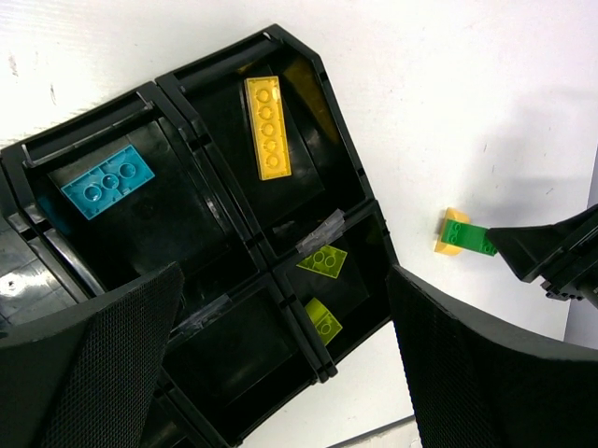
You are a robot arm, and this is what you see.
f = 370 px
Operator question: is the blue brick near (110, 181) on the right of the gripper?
no
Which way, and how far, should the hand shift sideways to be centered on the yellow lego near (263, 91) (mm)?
left: 30mm
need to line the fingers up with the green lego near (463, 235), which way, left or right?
right
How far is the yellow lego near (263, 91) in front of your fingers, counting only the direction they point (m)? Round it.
roughly 0.23m
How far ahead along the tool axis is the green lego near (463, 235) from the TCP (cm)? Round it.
roughly 21cm
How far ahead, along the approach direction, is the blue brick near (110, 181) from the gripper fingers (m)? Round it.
roughly 0.13m
